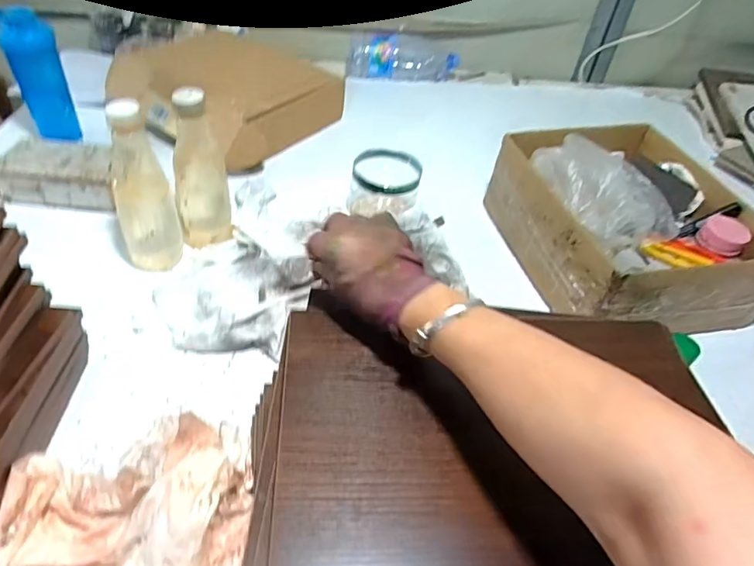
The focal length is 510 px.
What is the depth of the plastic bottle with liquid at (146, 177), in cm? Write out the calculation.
Edge pixels: (116, 99), (161, 271)
True span ~ 22.6 cm
Apparent span = sqrt((161 - 116)**2 + (271 - 99)**2) = 178 px
Depth = focal length * true span / apparent span = 510 * 22.6 / 178 = 64.8 cm
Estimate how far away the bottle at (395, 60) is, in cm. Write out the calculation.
Edge pixels: (348, 54), (458, 61)
True span ~ 25.1 cm
Apparent span = sqrt((458 - 348)**2 + (61 - 54)**2) = 110 px
Depth = focal length * true span / apparent span = 510 * 25.1 / 110 = 116.4 cm
